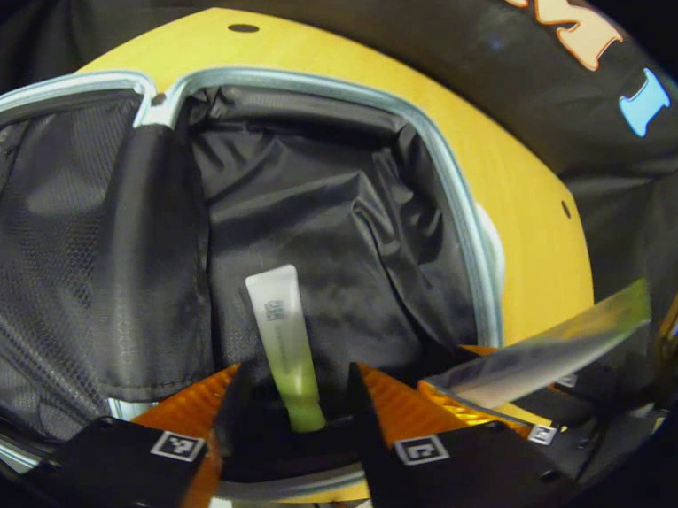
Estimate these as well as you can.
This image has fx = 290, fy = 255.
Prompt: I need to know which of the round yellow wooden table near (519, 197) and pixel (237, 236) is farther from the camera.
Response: the round yellow wooden table near (519, 197)

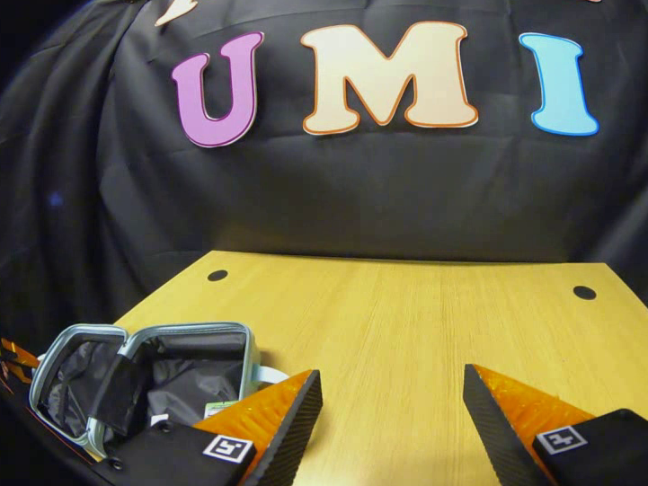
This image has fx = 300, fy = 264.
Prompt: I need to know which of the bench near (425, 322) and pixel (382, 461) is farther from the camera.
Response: the bench near (425, 322)

